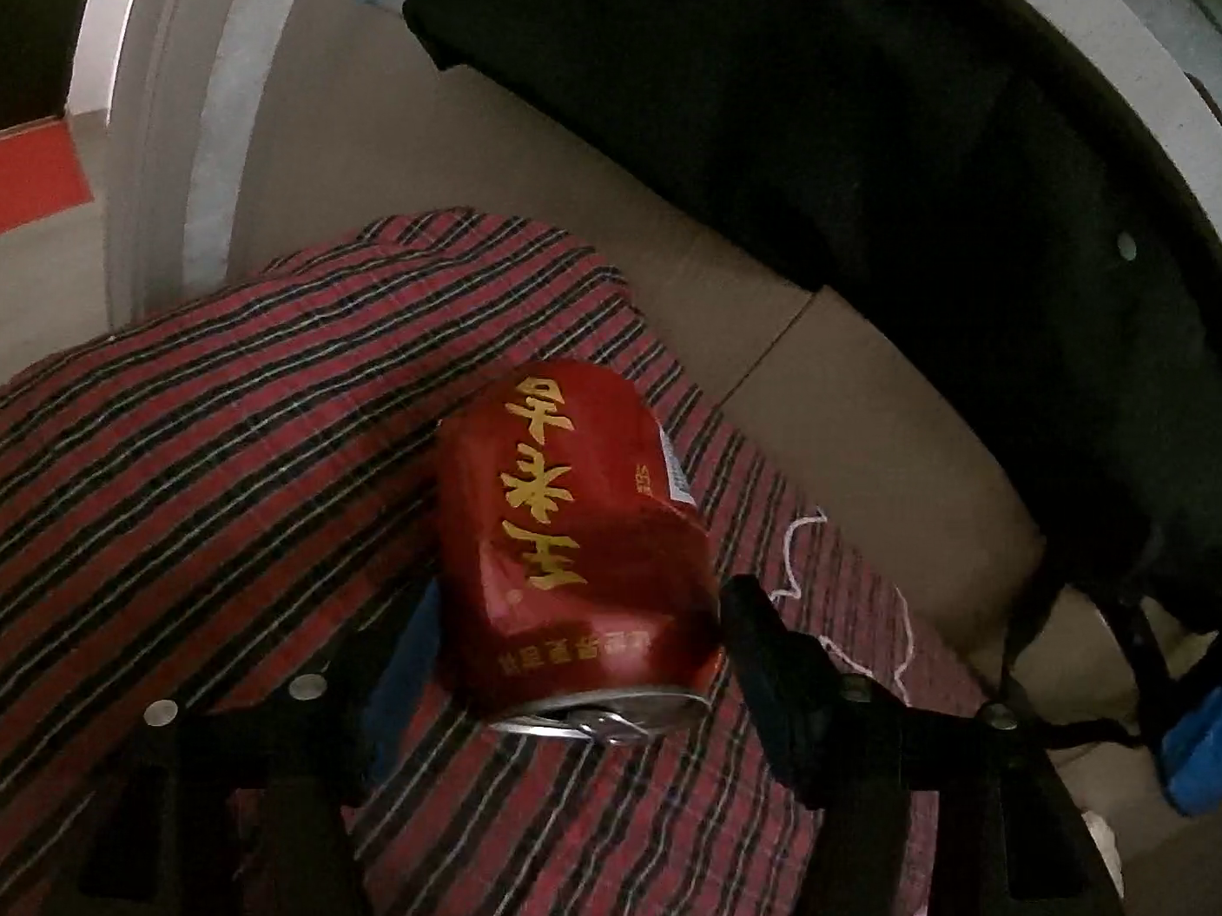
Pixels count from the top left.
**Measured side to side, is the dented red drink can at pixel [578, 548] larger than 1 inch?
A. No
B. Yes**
B

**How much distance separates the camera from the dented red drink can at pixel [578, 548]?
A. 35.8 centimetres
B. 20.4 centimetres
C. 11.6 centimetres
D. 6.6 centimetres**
C

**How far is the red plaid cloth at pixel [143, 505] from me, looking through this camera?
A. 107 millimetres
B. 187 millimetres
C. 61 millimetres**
A

